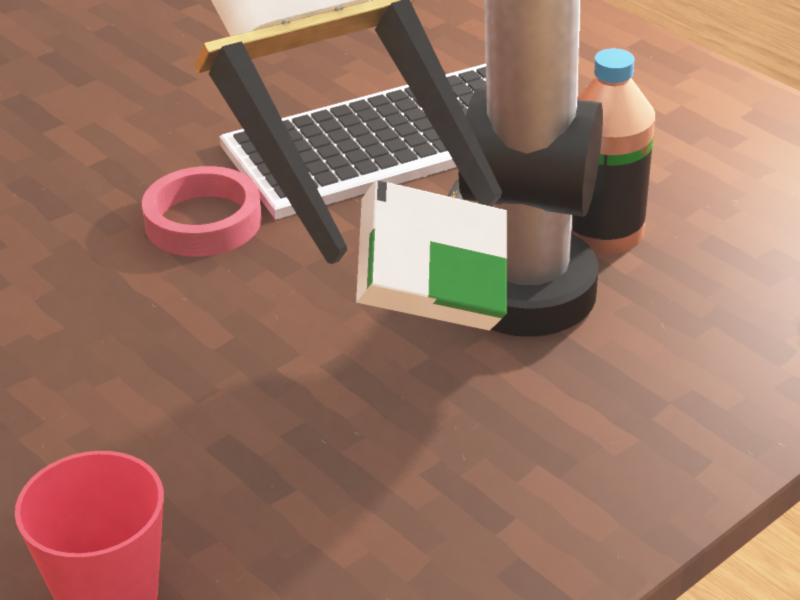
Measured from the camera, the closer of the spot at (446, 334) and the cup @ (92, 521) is the cup @ (92, 521).
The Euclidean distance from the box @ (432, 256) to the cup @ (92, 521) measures 0.336m.
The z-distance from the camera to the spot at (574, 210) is 1.133m.
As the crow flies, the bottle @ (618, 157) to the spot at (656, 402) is 0.204m.
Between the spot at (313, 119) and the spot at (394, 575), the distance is 0.541m.
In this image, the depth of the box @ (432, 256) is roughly 0.803m.
